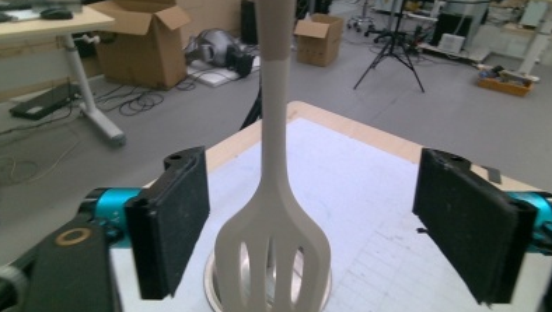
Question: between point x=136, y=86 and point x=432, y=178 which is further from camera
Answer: point x=136, y=86

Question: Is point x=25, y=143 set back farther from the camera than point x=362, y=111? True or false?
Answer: false

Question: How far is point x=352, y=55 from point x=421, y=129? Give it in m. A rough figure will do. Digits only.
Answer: 1.4

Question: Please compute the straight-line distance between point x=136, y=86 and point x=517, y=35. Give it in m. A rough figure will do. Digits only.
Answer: 4.0

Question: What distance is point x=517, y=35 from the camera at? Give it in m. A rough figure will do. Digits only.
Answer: 3.3

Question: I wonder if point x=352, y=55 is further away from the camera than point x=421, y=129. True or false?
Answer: true

